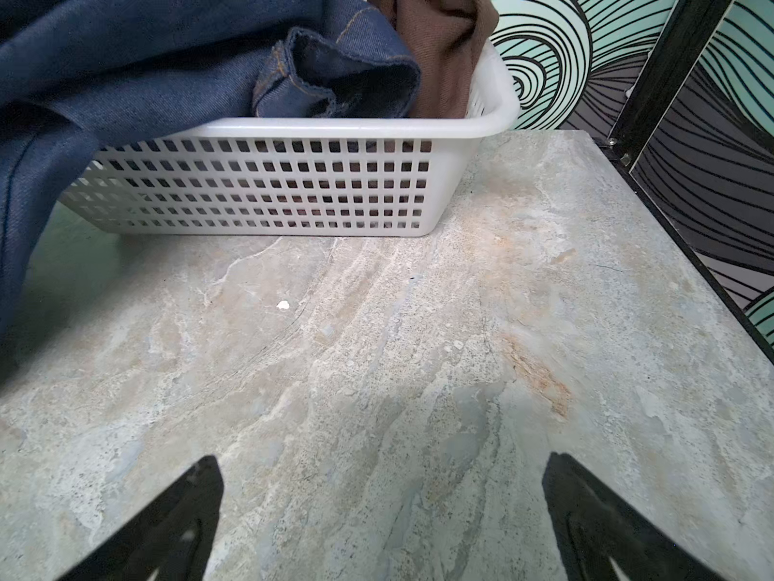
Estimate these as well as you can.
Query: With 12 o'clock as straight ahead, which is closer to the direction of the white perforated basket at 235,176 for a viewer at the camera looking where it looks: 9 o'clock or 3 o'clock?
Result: 9 o'clock
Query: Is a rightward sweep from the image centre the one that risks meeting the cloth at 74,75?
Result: No
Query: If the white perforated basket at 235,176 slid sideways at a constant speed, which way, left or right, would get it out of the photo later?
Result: Right
